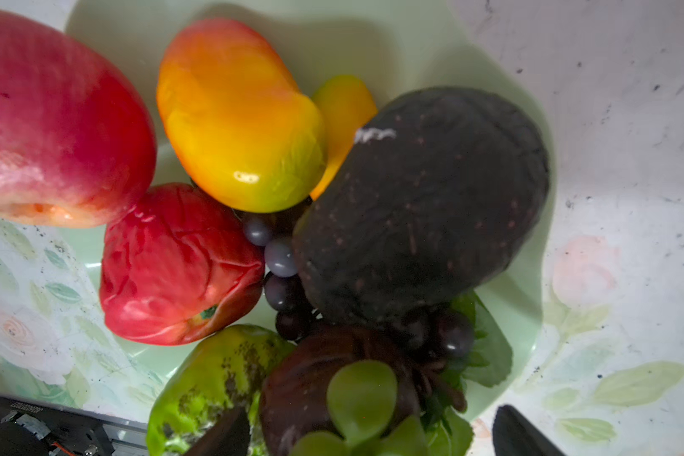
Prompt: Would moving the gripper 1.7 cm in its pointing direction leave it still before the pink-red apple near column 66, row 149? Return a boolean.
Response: True

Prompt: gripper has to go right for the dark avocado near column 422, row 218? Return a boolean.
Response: True

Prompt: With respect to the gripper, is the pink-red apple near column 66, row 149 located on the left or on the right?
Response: Left

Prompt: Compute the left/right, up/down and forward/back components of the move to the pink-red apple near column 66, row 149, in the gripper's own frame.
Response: Left 9.2 cm, up 7.7 cm and forward 3.1 cm

